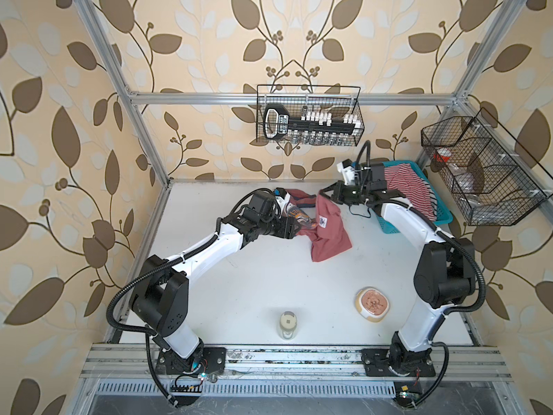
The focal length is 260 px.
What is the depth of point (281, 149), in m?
1.127
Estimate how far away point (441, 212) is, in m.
1.001
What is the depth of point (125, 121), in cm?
95.3
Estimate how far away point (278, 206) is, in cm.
74.1
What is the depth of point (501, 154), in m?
0.730
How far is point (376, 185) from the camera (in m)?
0.727
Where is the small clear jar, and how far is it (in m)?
(287, 326), 0.725 m
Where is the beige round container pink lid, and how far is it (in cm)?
(372, 304), 84.0 cm
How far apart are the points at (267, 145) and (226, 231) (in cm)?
61.9
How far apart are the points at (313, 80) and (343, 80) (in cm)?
10.9
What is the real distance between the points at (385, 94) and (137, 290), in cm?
98.4
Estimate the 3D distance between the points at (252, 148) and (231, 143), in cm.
9.3
